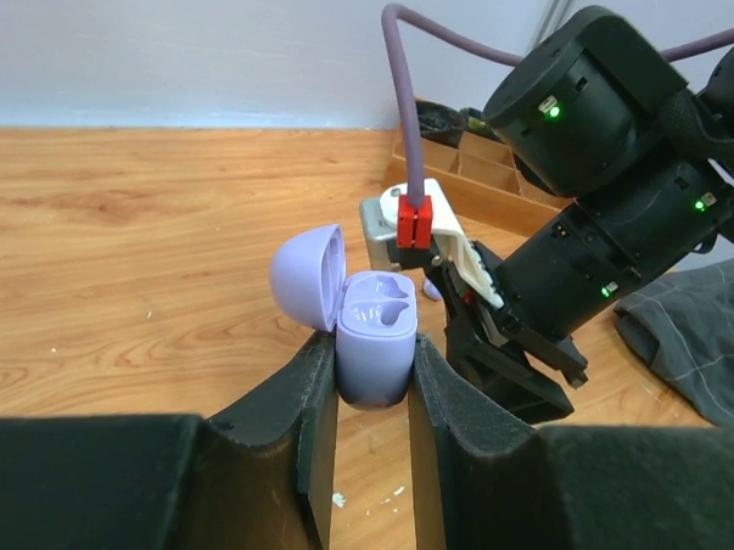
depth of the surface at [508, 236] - 609 millimeters
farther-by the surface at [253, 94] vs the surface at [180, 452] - 608 millimeters
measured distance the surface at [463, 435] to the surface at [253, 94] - 658 millimeters
